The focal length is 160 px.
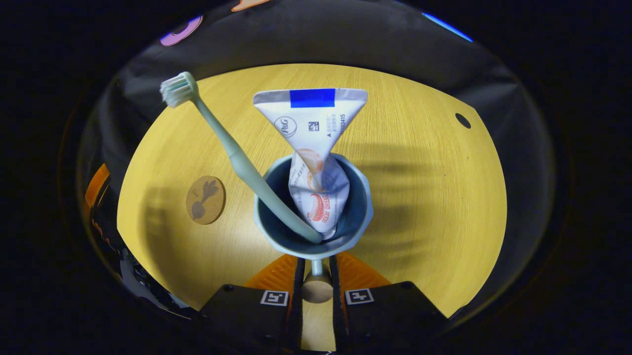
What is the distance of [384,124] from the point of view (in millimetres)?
236

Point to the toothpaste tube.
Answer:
(313,148)

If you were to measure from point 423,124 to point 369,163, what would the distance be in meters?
0.161

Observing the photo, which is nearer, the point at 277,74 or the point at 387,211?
the point at 387,211

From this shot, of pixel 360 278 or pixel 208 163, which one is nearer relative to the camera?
pixel 360 278

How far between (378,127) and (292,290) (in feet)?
0.878

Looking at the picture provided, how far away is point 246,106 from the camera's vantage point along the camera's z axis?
0.908ft

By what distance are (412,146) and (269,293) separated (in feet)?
0.914

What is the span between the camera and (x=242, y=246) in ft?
0.642

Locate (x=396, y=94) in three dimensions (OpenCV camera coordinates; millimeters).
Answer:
(173, -213, 260)

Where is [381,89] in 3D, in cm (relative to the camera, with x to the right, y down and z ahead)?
(14.1, -22.7, 26.6)

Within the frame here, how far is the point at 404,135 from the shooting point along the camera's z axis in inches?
8.96

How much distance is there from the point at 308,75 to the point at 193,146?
0.321 metres

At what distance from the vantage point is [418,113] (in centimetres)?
24.2

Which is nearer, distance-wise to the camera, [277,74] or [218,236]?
[218,236]

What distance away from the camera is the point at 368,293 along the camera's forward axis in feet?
0.198

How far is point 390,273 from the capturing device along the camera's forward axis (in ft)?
0.550

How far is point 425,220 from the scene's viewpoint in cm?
18.7

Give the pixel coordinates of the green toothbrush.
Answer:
(237,160)
